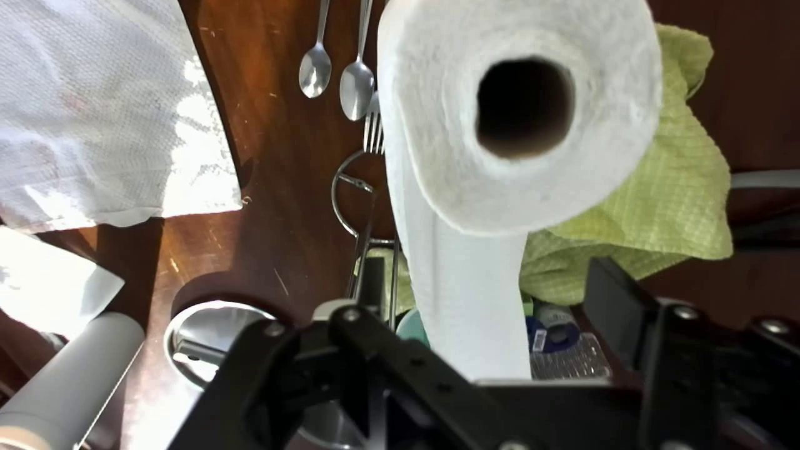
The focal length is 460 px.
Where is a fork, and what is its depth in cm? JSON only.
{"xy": [373, 144], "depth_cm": 48.4}
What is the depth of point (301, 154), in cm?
49.5
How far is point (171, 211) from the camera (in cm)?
52.8
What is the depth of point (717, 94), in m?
0.464
